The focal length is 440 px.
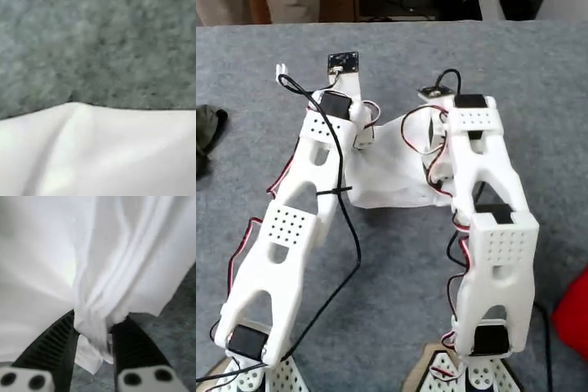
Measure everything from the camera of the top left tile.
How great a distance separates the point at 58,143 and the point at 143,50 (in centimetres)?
3.3

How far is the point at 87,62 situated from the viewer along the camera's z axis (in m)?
0.120

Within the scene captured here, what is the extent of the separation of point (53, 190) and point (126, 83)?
0.035m

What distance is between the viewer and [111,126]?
0.120m

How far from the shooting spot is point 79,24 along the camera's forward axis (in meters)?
0.118

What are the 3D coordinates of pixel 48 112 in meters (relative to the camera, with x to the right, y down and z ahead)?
(-0.013, 0.004, 0.116)

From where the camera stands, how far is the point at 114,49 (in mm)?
122

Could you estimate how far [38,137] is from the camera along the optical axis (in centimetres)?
11.4

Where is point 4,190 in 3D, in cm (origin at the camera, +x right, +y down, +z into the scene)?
(-2.5, 2.5, 11.5)

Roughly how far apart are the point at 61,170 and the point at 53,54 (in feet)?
0.101

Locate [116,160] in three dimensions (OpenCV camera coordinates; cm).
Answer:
(0.5, 1.7, 12.2)

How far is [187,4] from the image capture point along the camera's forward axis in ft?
0.411

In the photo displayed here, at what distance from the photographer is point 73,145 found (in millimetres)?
117

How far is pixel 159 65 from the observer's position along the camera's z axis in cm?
12.6

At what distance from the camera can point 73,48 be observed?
119 mm

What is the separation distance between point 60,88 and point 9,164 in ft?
0.080

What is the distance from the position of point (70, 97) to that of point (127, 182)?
2.9 centimetres

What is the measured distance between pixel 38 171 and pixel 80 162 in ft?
0.038
